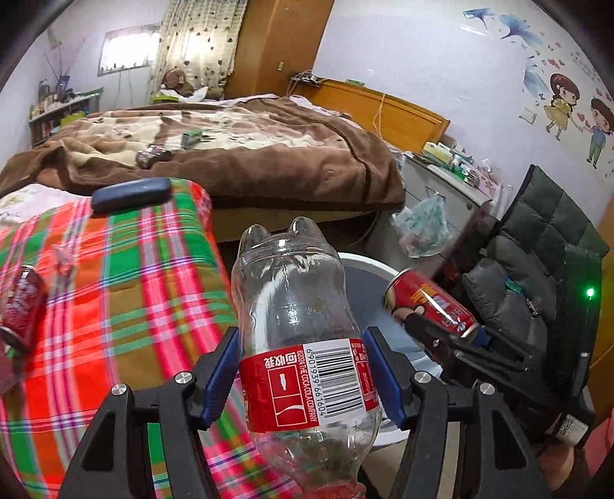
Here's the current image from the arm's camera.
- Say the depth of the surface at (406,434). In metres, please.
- 0.16m
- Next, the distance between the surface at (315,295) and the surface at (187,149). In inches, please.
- 30in
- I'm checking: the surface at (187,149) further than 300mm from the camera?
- Yep
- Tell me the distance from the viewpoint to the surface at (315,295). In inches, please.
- 4in
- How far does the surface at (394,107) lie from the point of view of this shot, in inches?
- 44in
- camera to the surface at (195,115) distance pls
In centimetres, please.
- 106cm
